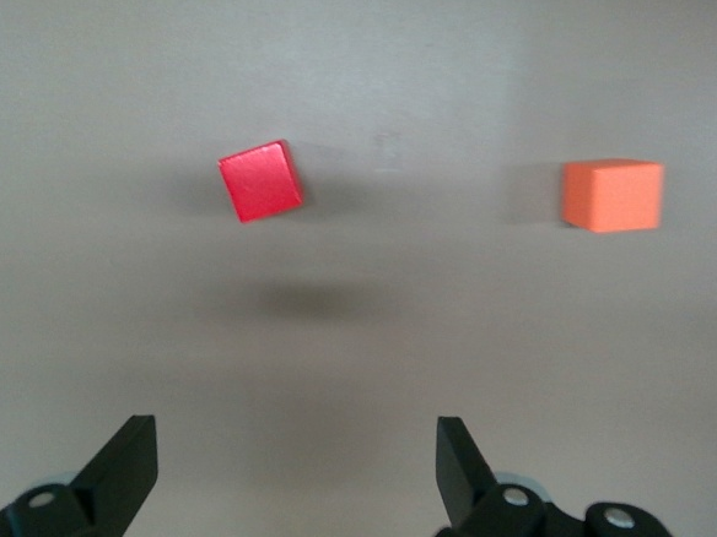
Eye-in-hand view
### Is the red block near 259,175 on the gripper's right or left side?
left

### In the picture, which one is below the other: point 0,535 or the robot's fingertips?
point 0,535

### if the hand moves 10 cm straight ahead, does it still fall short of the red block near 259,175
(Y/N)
Y

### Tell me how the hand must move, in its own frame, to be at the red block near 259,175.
left 4.0 cm, up 9.8 cm, forward 19.3 cm

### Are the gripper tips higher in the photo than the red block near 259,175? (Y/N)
N

